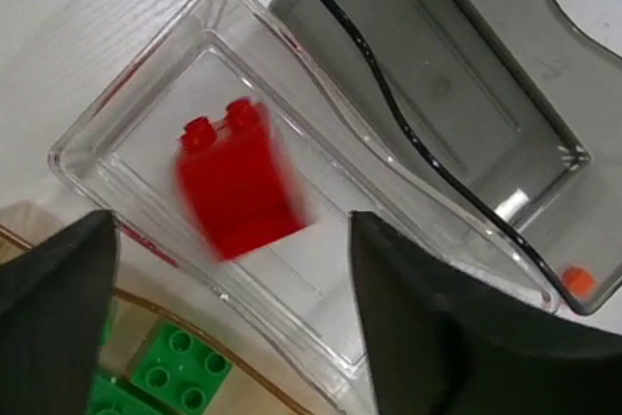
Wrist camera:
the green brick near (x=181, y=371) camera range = 22.6 centimeters.
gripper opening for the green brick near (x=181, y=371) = 3.1 centimeters.
